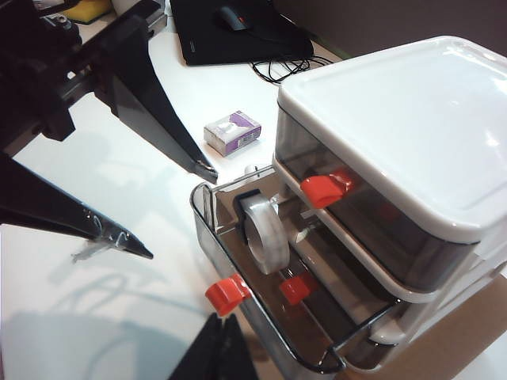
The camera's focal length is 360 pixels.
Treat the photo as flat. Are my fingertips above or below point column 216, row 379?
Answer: above
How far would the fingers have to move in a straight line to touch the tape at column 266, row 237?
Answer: 12.0 cm
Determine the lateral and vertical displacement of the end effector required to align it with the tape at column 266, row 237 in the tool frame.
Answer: 1.2 cm right and 5.5 cm down
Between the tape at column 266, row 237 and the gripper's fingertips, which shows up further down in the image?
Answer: the gripper's fingertips
